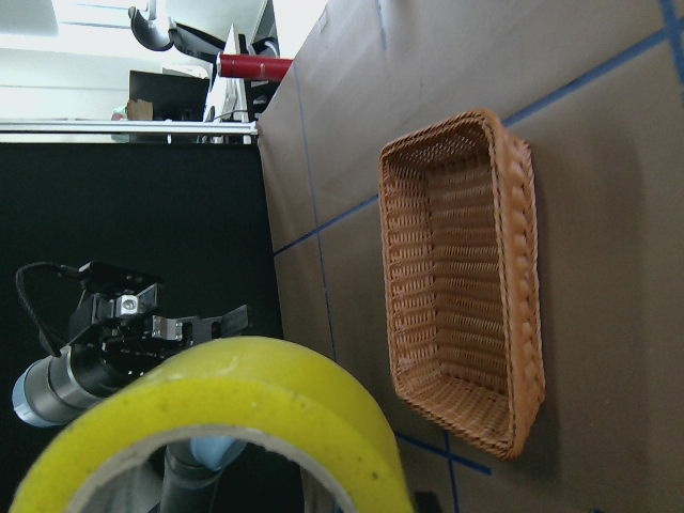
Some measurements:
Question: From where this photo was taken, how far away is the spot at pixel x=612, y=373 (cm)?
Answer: About 43.3 cm.

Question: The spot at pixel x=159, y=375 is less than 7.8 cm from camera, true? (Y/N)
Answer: N

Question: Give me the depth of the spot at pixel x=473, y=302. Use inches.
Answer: Estimated at 23.4 in.

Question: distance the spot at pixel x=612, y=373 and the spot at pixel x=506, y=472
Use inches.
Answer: Looks like 8.5 in.

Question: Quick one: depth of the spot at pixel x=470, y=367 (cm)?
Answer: The camera is 61.0 cm from the spot at pixel x=470, y=367.

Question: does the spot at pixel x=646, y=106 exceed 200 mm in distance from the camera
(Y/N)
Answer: Y

